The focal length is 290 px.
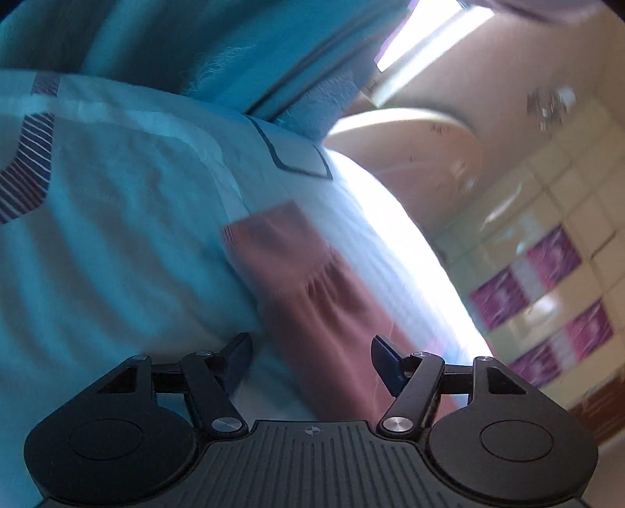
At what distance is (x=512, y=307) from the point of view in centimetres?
204.4

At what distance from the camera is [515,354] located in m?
2.028

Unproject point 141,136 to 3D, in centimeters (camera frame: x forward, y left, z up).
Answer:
(17.4, 13.3, 10.4)

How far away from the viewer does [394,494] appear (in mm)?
43

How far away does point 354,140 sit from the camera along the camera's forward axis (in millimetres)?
683

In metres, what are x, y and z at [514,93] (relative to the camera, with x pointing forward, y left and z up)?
(0.915, -0.915, 0.829)

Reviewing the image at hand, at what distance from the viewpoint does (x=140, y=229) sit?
0.452 ft

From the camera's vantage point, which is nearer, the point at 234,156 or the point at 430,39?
the point at 234,156

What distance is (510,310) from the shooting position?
2.056m

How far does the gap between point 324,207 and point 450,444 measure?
0.296 m

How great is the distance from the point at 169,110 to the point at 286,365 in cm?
25.0

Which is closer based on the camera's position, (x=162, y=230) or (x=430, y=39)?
(x=162, y=230)

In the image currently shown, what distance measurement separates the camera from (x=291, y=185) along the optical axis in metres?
0.300

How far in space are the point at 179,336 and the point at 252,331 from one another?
0.045 meters

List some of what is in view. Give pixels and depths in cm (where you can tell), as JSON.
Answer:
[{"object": "teal cloth", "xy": [195, 39]}, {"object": "light blue patterned bedspread", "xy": [117, 234], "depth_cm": 12.5}]

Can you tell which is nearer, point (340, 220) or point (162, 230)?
point (162, 230)

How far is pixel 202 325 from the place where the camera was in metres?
0.139

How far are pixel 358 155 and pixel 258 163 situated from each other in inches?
21.78
